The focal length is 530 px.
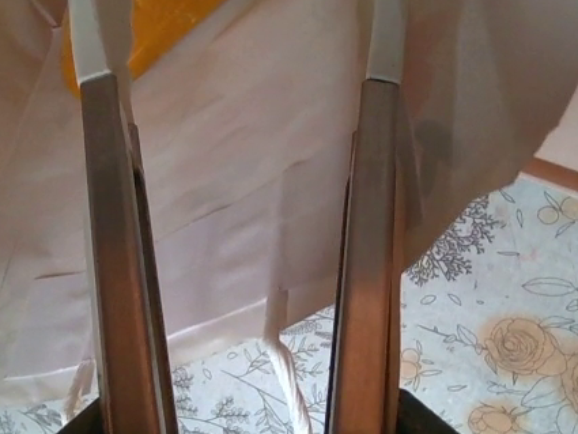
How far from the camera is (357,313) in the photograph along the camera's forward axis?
8.7 cm

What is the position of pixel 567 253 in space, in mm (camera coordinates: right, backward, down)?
(123, -245, 17)

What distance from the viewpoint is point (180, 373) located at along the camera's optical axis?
0.313m

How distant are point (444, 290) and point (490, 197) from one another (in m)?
0.048

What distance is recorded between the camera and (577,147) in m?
0.240

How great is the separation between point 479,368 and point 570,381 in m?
0.038

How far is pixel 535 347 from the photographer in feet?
0.822

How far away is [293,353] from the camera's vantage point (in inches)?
11.38

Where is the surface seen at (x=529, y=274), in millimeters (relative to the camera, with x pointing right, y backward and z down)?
(109, -250, 26)

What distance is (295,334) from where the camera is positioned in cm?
28.8

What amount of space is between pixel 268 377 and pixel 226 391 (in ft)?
0.095

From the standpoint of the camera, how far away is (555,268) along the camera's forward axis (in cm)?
24.7

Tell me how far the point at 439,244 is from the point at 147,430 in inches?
8.28

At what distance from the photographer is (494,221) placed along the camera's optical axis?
254 millimetres

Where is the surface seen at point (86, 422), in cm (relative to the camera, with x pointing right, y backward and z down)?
(-3.0, -7.5, 3.1)

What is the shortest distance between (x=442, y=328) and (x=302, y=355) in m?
0.074

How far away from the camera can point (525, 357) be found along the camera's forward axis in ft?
0.826
